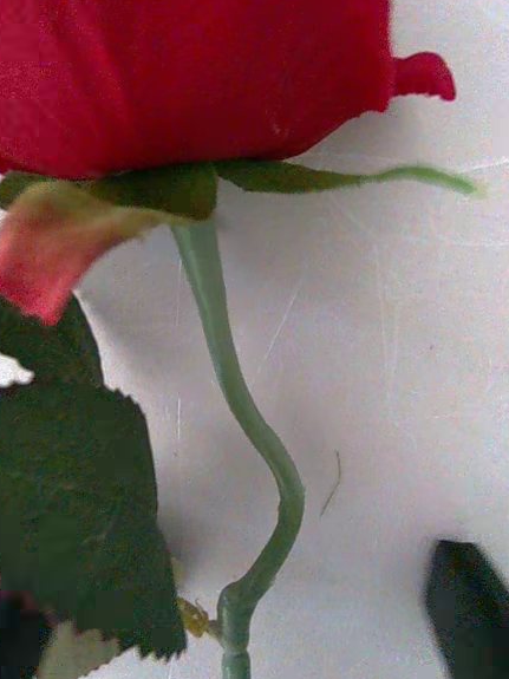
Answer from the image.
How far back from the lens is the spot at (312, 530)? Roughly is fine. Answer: 0.10m
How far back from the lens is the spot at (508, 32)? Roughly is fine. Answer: 0.09m
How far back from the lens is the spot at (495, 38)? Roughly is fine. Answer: 0.09m
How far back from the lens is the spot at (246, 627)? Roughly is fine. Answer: 0.11m
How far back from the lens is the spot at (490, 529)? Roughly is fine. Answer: 0.10m
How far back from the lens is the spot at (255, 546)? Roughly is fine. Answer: 0.11m
